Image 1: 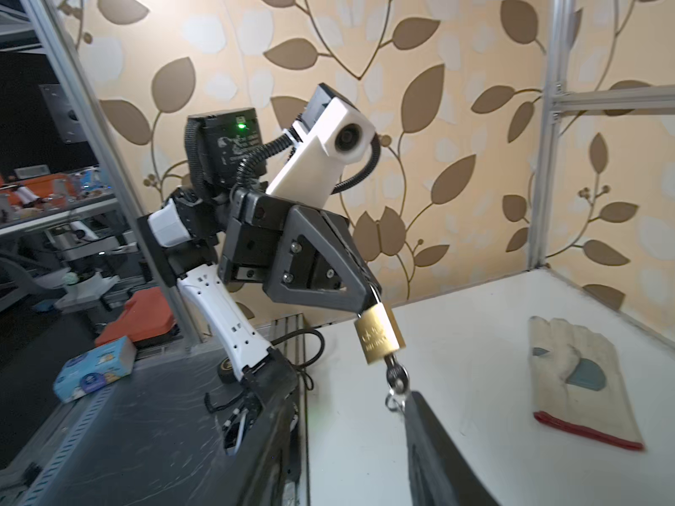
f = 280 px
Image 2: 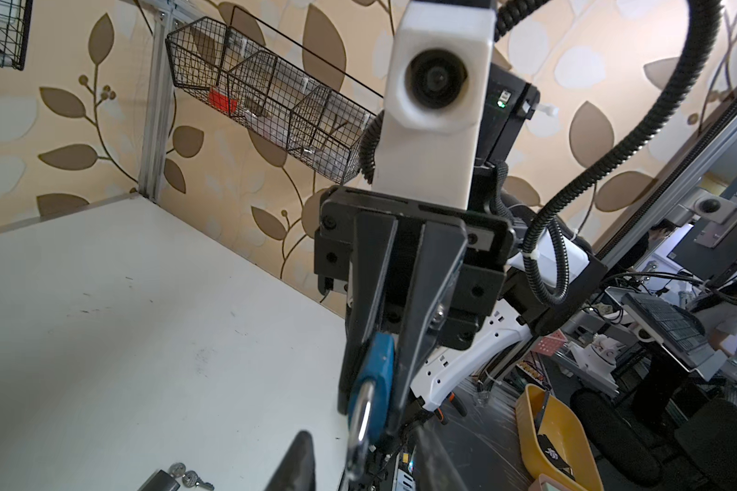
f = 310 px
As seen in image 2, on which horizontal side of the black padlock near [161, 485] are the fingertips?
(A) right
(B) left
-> A
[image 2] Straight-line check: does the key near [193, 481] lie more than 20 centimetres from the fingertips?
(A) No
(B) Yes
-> B
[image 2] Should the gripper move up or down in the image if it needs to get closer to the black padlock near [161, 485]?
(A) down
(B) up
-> A
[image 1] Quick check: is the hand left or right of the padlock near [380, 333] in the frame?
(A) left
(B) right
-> A
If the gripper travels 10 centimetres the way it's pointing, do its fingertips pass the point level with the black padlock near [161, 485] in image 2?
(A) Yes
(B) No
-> B
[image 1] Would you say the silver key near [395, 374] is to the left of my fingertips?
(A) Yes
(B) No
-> B
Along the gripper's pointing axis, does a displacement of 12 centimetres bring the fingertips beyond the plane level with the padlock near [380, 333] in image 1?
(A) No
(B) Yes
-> B
